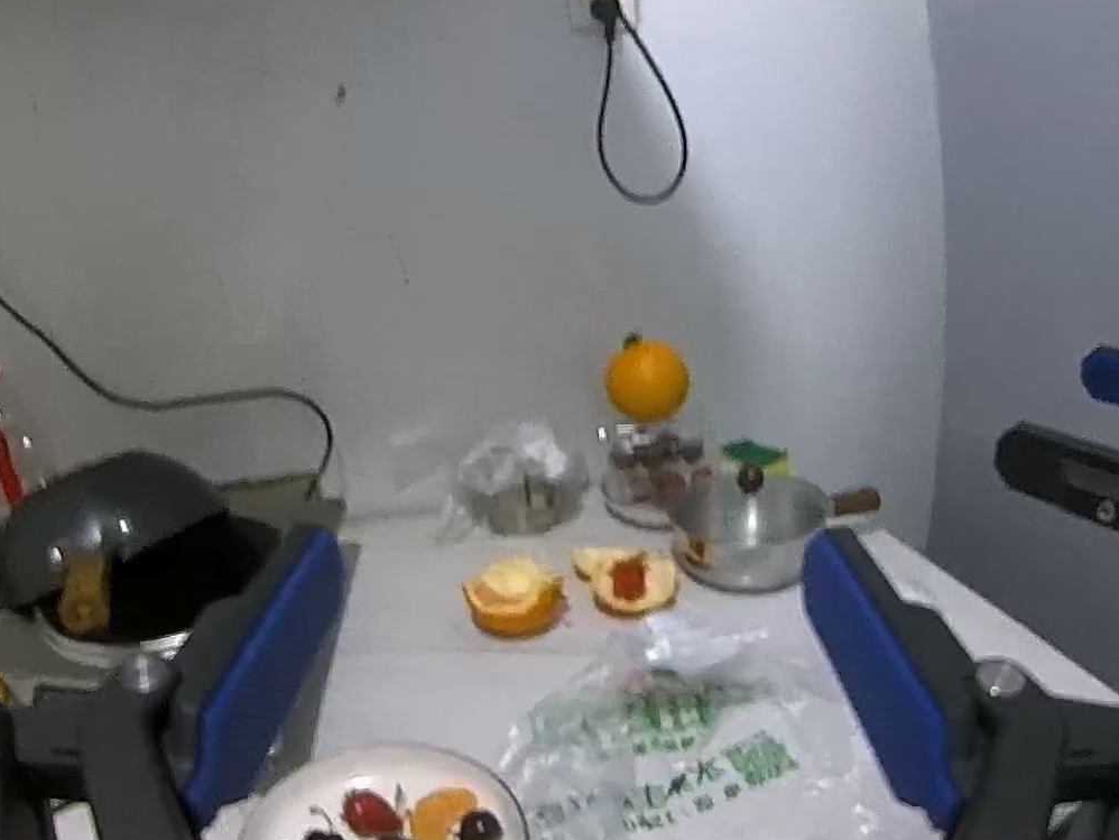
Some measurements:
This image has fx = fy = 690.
Question: Please tell me whether the whole orange or the white plate is farther from the camera.
Answer: whole orange

Question: Any idea how wide the whole orange is (inches)? Just the number.
Answer: 3.6

